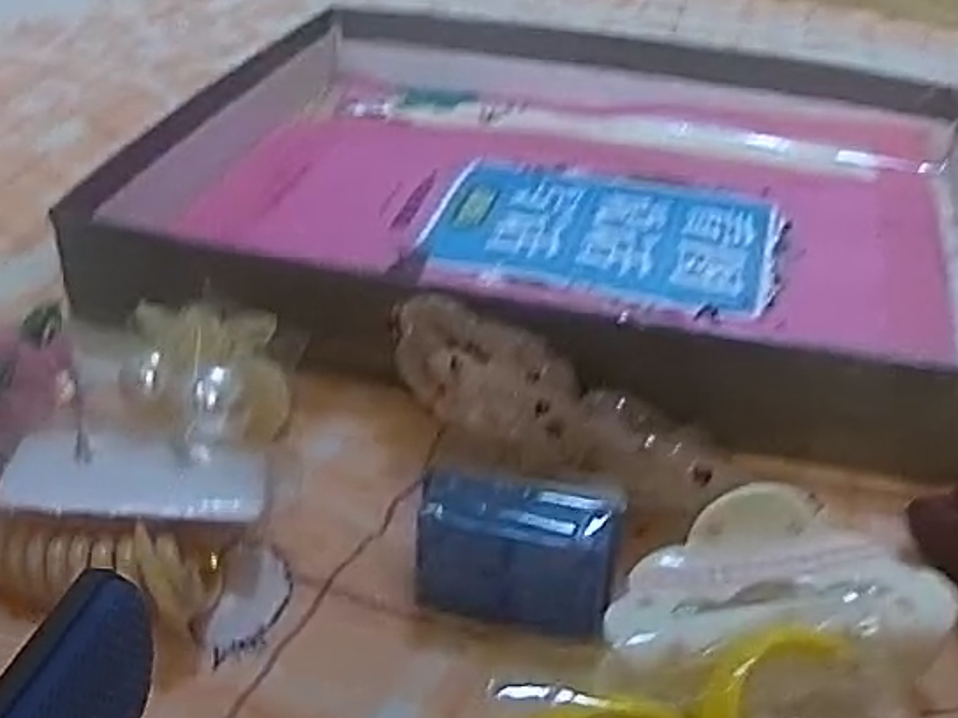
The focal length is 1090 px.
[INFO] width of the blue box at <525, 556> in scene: 4 centimeters
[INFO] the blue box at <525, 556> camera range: 22 centimeters
